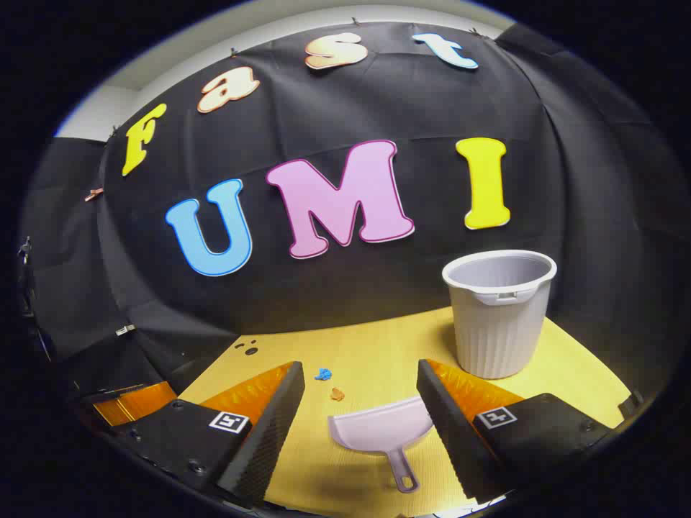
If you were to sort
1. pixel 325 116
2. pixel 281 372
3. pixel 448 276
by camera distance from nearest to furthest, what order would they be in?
pixel 281 372, pixel 448 276, pixel 325 116

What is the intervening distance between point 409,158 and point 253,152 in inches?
19.07

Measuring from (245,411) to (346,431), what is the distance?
388mm

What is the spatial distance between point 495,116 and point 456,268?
26.46 inches

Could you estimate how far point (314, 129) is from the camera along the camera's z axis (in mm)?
607

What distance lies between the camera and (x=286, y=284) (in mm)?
756

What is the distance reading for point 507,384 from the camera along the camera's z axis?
311 mm

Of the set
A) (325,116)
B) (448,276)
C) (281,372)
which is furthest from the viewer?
(325,116)

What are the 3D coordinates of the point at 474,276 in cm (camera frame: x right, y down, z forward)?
(30.5, 4.6, 48.3)

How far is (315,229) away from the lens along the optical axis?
0.702 meters

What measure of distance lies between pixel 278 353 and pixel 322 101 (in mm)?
944

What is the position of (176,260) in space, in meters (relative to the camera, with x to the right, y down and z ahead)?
(-0.641, 0.000, 0.702)

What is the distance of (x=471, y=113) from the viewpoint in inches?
21.51

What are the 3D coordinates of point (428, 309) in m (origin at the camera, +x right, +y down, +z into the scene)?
(0.289, 0.198, 0.750)

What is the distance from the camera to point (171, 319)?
0.696 metres

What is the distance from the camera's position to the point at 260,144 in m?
0.610

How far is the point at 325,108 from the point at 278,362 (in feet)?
3.011

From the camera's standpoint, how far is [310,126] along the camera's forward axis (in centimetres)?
60.3

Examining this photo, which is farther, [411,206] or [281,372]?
[411,206]

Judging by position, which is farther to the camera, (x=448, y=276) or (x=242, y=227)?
(x=242, y=227)

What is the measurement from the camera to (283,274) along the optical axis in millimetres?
746

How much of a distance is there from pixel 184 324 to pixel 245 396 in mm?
894

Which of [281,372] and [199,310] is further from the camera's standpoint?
[199,310]
